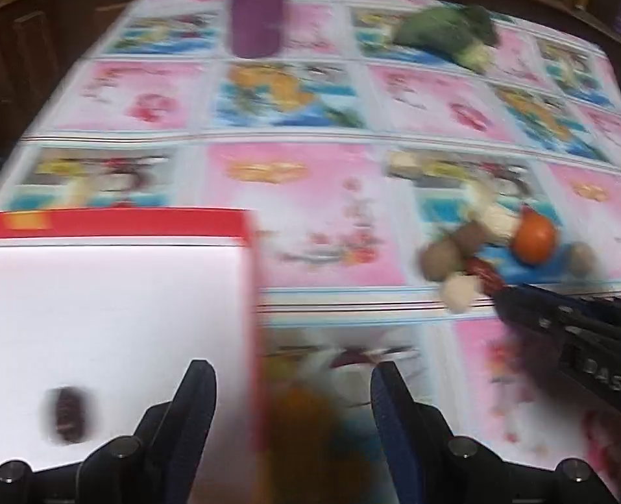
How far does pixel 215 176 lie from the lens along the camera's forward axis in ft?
0.874

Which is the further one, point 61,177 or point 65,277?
point 61,177

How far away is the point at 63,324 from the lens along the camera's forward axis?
0.581 ft

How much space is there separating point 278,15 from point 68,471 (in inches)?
16.27

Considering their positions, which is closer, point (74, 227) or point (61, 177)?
point (74, 227)

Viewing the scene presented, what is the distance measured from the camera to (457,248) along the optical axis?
222mm

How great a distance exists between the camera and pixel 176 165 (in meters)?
0.271

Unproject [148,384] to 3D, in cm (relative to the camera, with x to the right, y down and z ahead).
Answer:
(-7.5, 6.1, 16.7)

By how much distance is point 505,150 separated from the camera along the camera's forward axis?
0.320m

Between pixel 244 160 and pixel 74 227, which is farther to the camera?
pixel 244 160

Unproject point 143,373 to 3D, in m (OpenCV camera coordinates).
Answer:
(-0.078, 0.057, 0.170)

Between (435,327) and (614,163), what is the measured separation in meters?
0.337

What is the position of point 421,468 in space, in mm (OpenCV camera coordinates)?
(24, 45, 72)

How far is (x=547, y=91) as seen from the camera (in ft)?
1.409

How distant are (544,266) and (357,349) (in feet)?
0.492

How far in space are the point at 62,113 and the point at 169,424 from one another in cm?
32.9

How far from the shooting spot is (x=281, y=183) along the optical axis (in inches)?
10.48

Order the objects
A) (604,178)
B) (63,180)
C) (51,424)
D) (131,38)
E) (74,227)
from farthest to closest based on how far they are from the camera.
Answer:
1. (131,38)
2. (604,178)
3. (63,180)
4. (74,227)
5. (51,424)

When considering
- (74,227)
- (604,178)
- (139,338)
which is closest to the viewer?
(139,338)

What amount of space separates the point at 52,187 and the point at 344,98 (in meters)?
0.255

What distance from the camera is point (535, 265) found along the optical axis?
0.241 meters

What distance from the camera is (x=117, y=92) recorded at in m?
0.325

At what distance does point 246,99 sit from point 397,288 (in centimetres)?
21.6
